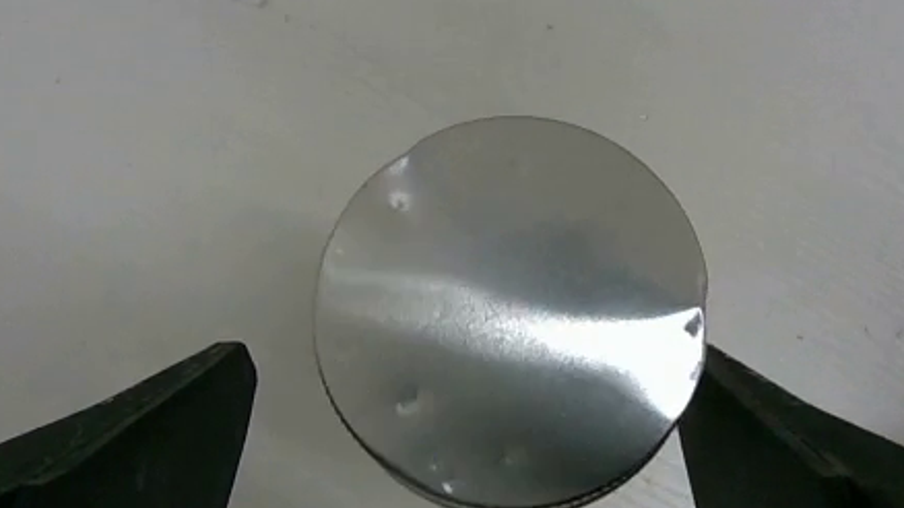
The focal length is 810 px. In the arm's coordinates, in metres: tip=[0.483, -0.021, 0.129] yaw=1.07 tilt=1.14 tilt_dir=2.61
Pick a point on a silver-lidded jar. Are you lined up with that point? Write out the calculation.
Silver-lidded jar: pixel (510, 308)
Spot straight below the gripper: (458, 363)
Gap right in the picture ≈ 0.007 m
Gap up in the picture ≈ 0.003 m
Picture right, in the arm's axes = (cos(yaw), sin(yaw)) = (cos(1.07), sin(1.07)) = (0.480, 0.877)
Picture up, in the arm's axes = (-sin(yaw), cos(yaw)) = (-0.877, 0.480)
Move = gap right × picture right + gap up × picture up = 0.007 × (0.480, 0.877) + 0.003 × (-0.877, 0.480) = (0.001, 0.008) m
Goal = tip + move = (0.483, -0.021) + (0.001, 0.008) = (0.484, -0.013) m
Distance to move = √(0.001² + 0.008²) = 0.008 m
Lined up (within 0.02 m)? 0.008 < 0.02, so yes
